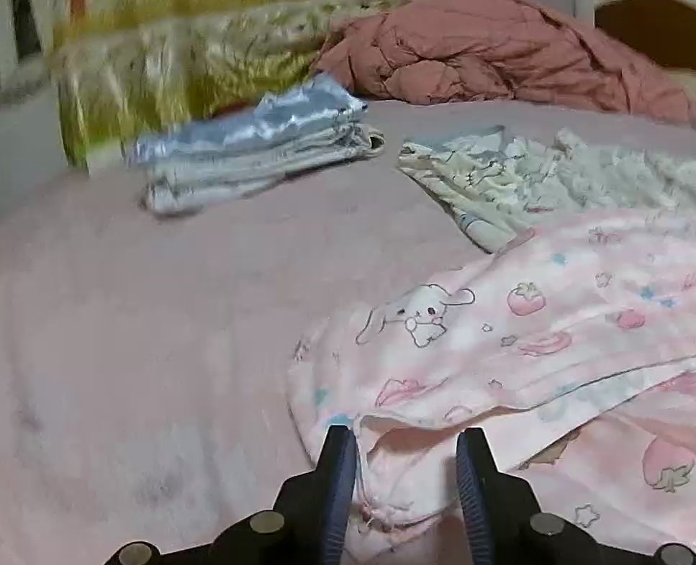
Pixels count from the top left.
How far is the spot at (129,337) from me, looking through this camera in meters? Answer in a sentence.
The z-distance from the camera to the spot at (129,337) is 0.275 metres.
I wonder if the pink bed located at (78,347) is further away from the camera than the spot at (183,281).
no
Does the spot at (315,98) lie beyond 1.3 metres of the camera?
no
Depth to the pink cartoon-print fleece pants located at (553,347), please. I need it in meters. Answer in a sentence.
The camera is separated from the pink cartoon-print fleece pants located at (553,347) by 0.168 metres.
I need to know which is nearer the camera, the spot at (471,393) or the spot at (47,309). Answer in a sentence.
Between the spot at (471,393) and the spot at (47,309), the one closer to the camera is the spot at (471,393).
